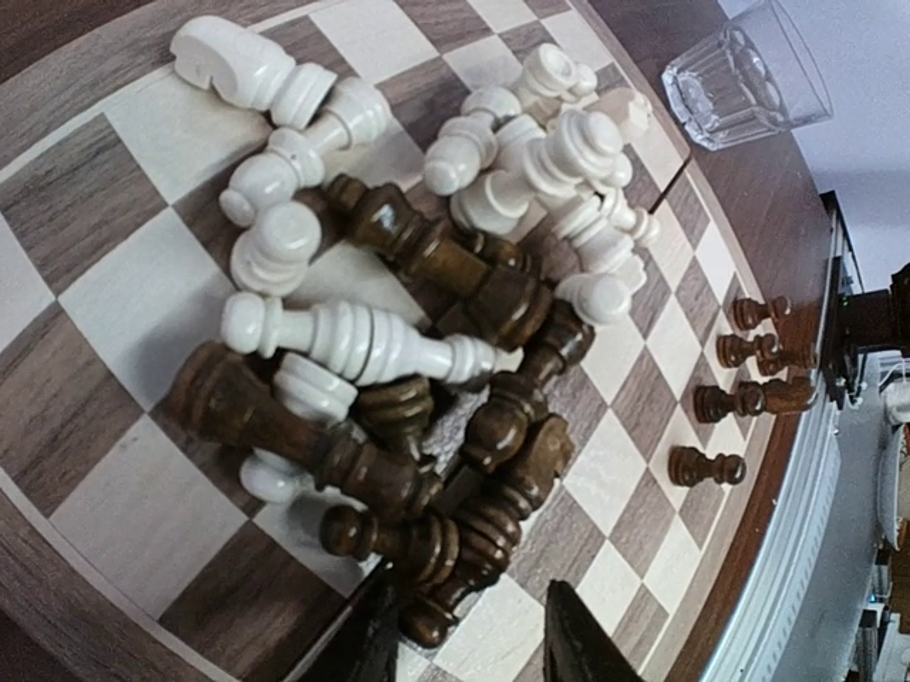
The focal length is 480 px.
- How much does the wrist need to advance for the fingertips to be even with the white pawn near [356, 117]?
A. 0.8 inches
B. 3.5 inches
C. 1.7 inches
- C
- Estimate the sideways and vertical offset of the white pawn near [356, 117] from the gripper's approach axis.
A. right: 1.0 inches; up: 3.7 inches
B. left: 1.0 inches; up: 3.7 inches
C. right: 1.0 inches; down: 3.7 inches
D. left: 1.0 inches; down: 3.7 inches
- B
